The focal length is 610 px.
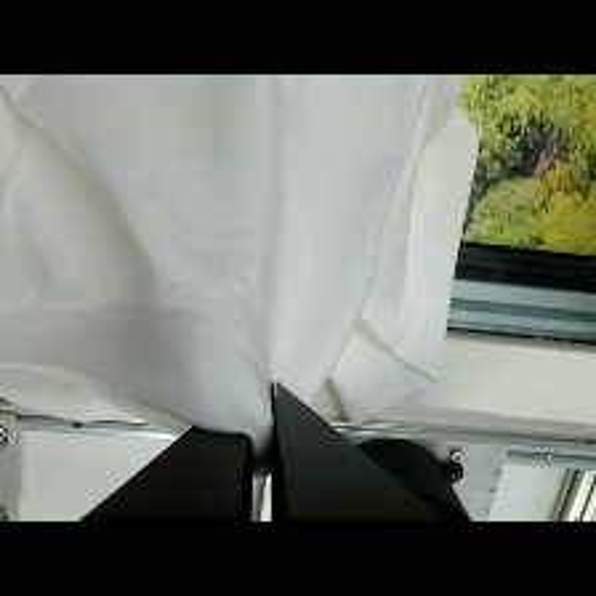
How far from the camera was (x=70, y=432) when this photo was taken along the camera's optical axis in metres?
0.475

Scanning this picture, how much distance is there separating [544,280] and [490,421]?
4.63 inches

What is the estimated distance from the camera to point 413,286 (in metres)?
0.438

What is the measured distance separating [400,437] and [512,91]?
25.9 cm

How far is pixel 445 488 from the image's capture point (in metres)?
0.429

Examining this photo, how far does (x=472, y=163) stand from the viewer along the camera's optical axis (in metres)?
0.414

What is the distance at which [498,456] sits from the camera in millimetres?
487

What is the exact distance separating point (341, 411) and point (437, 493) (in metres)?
0.097

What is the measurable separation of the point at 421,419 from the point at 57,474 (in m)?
0.294

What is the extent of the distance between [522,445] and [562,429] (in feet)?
0.119

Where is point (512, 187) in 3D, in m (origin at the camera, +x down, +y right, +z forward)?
(-0.099, 0.176, 0.424)

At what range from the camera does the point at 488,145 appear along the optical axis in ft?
1.353

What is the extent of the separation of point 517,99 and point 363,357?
7.95 inches

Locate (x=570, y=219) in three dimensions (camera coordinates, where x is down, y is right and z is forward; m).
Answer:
(-0.078, 0.221, 0.434)

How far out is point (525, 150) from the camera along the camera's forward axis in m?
0.415

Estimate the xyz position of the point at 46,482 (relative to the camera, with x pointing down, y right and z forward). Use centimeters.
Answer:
(12.3, -17.0, 49.1)

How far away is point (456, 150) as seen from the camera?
1.342ft

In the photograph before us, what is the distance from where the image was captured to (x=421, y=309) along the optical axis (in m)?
0.446
